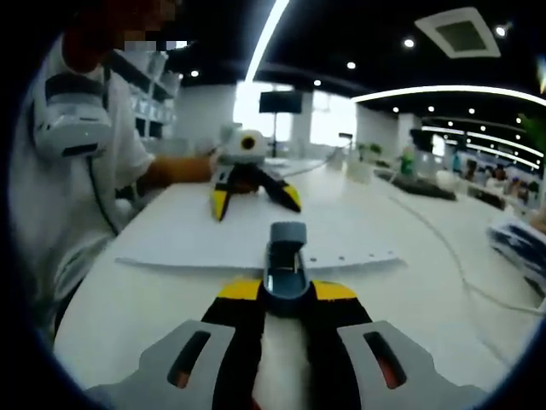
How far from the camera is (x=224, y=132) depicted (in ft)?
0.987

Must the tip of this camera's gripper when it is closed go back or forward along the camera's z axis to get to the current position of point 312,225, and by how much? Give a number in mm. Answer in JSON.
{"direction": "forward", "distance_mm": 112}

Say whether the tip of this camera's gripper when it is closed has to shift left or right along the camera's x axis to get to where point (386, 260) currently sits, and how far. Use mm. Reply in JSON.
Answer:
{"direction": "right", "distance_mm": 95}

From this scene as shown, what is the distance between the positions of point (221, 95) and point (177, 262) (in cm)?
485.3

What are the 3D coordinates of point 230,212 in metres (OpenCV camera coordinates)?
(-0.078, 0.020, 0.264)

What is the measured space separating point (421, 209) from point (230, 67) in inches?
172.51

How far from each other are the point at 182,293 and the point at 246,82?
16.337 ft

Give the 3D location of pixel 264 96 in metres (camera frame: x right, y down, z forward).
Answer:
(-0.258, -1.392, 2.188)

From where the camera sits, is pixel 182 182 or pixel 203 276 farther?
pixel 182 182

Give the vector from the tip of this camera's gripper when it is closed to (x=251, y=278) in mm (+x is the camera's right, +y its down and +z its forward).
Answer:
(-37, 8, 7)

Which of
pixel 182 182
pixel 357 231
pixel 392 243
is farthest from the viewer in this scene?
pixel 182 182

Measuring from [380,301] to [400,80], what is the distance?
4.870m

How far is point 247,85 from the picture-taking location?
13.020ft

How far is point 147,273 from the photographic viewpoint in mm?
115

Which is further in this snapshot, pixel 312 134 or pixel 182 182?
pixel 312 134

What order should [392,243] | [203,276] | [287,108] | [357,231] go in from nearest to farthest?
1. [203,276]
2. [392,243]
3. [357,231]
4. [287,108]

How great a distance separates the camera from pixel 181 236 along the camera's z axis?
18.4 centimetres

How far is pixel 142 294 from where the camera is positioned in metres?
0.092

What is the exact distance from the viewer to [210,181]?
43.7 cm

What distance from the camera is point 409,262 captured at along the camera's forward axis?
150 millimetres

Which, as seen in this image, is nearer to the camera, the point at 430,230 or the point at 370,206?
the point at 430,230

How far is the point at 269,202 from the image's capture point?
1.053 feet

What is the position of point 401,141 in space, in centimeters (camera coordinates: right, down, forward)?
(387.4, -189.2, 481.1)

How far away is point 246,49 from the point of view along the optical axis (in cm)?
263.0

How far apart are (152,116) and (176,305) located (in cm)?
311.9

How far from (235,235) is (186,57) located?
14.479ft

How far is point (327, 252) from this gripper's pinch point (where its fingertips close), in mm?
58
